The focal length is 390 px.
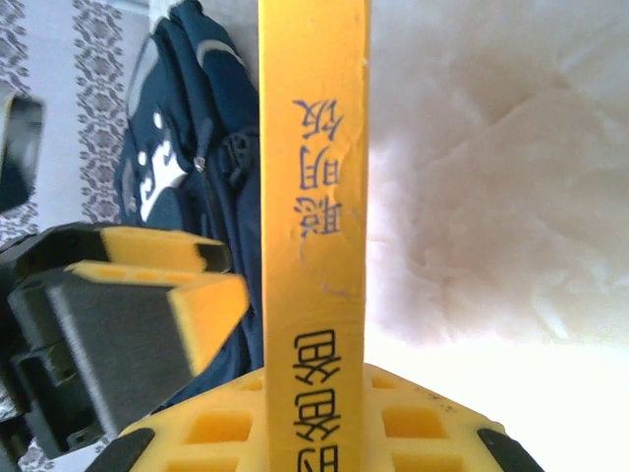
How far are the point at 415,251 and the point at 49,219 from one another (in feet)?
2.095

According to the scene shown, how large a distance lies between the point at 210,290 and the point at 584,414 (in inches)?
5.81

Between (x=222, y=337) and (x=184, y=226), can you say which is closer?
(x=222, y=337)

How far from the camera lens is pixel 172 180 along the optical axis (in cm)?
35.1

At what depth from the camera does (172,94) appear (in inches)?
13.83

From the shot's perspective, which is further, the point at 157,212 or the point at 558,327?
the point at 157,212

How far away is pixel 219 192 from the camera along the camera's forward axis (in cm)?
29.5

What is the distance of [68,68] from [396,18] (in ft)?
2.030

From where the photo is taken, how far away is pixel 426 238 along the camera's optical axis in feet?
0.652

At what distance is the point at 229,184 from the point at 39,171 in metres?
0.491

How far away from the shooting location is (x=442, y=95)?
18.5 cm

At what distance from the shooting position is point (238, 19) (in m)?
0.346

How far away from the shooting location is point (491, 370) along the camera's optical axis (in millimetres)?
173

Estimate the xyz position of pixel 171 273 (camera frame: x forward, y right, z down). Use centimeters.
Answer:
(15.1, -5.6, 1.3)

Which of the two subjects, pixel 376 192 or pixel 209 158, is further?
pixel 209 158

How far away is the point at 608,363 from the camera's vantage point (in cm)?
13.6

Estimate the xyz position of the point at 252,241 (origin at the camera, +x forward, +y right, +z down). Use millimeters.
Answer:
(276, -44, 1)
